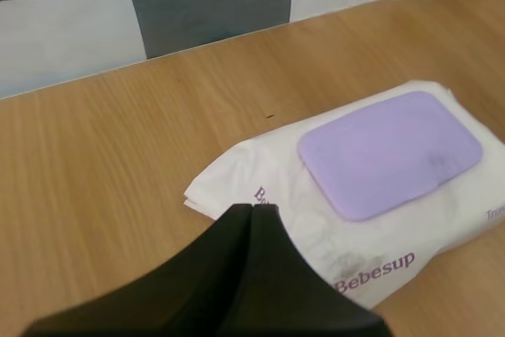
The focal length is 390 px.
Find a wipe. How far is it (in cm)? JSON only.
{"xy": [366, 257], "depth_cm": 21.0}
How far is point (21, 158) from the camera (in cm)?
29.7
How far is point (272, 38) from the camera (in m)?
0.41
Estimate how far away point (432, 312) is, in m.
0.26
